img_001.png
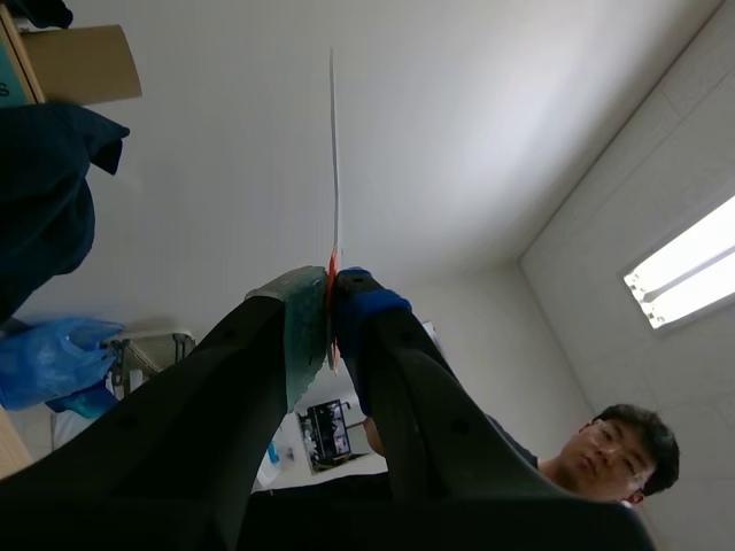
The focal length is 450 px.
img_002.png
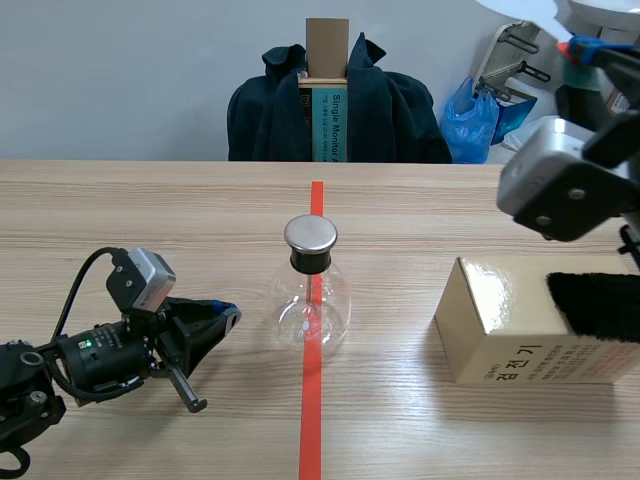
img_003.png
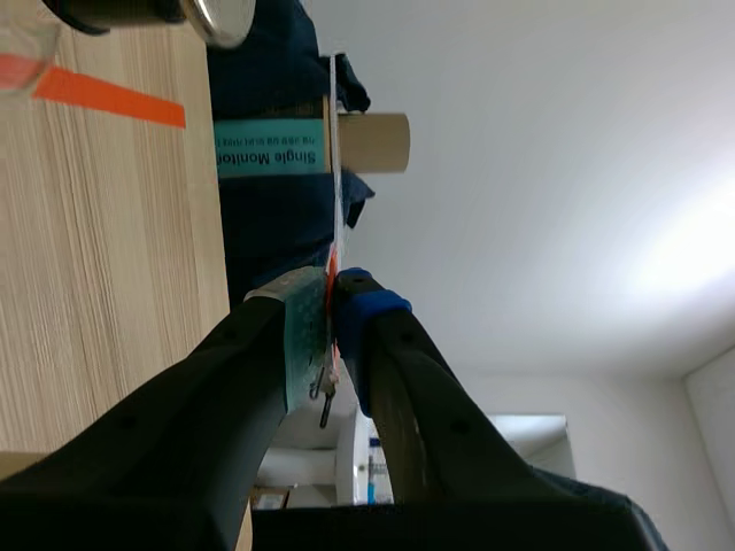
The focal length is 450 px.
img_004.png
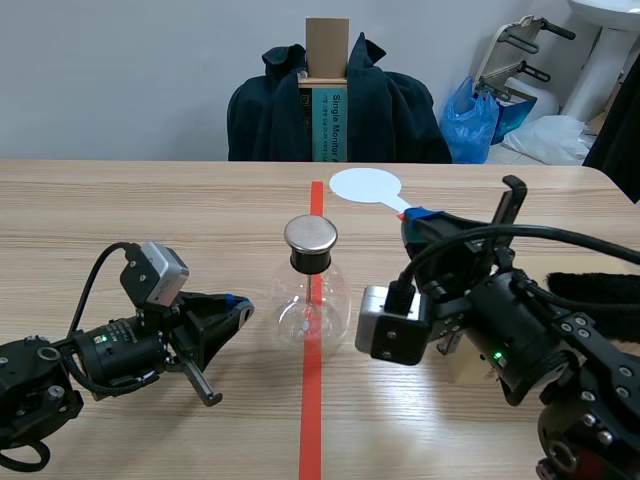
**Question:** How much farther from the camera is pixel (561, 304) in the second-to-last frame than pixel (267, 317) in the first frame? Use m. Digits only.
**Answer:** 1.6

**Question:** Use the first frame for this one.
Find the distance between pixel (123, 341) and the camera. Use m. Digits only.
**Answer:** 1.8

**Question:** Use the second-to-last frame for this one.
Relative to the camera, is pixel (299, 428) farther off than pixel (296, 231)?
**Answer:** yes

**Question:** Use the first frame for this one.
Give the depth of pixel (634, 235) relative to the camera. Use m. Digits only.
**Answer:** 1.8

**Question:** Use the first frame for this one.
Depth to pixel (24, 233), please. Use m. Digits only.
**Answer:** 0.5

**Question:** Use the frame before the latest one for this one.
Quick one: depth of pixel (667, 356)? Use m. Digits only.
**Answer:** 2.1

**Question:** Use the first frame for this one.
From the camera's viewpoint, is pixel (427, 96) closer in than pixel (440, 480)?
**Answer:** no

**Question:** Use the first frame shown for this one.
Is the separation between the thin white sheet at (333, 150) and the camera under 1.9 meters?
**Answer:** yes

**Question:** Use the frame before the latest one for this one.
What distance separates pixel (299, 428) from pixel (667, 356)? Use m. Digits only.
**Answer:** 1.9

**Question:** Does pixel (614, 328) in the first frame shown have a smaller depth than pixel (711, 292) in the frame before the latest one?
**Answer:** no

